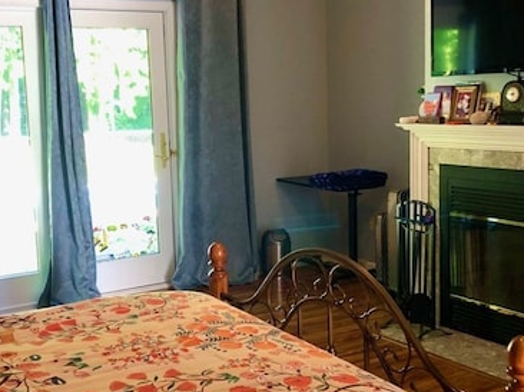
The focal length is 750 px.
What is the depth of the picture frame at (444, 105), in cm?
414.5
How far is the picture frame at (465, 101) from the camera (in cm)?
405.1
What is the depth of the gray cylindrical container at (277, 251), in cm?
561.7
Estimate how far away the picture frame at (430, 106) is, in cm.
421.5
